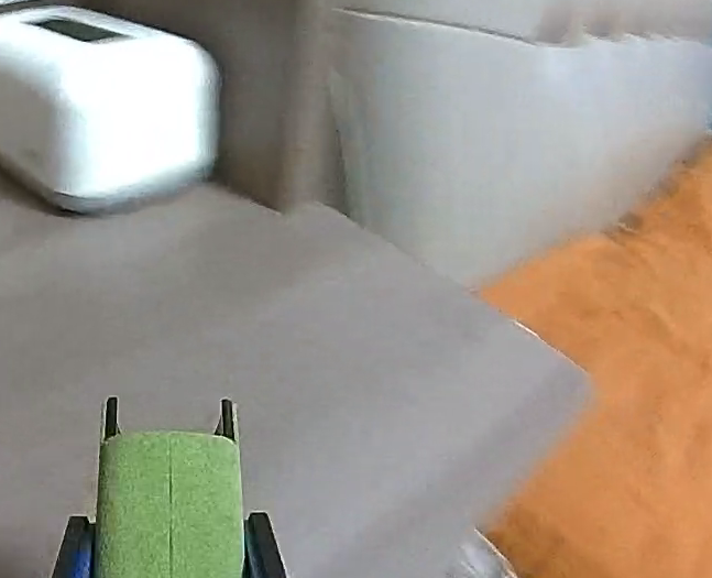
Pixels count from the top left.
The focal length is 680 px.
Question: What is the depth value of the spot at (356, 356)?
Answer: around 31.7 cm

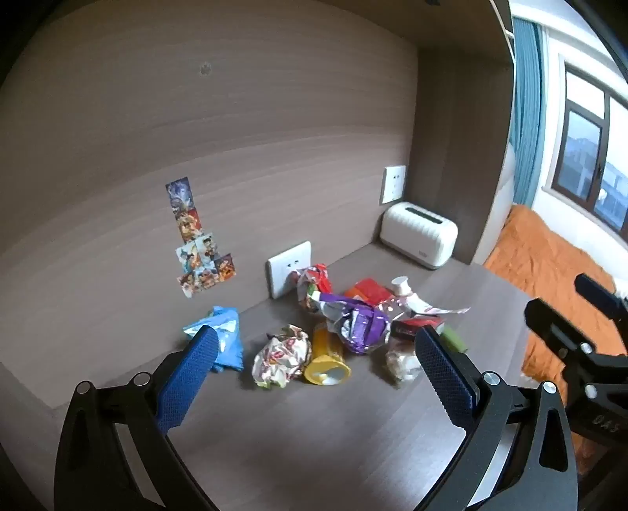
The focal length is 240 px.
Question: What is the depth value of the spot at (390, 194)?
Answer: around 52.7 cm

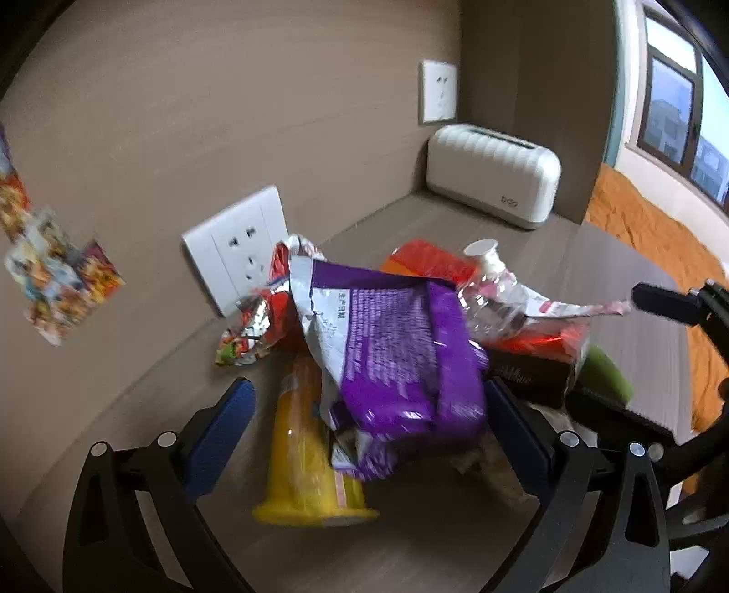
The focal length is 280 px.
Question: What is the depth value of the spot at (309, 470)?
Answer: around 9.9 cm

